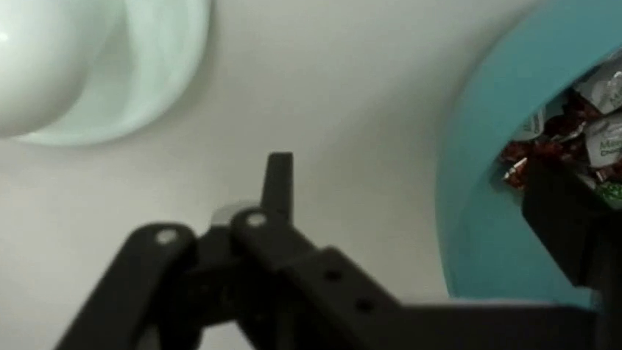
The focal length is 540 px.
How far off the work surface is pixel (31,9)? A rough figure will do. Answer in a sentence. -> Its height is 5 cm.
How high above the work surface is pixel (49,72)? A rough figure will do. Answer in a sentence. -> It's 6 cm up.
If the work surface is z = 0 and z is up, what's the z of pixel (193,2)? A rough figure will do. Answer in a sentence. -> It's 2 cm up.
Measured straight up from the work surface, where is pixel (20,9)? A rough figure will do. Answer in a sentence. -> It's 5 cm up.
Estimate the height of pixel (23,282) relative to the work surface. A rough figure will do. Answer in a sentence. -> It's 0 cm up.
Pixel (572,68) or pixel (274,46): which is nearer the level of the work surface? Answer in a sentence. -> It's pixel (274,46).
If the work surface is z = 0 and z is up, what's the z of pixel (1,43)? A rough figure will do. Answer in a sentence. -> It's 6 cm up.
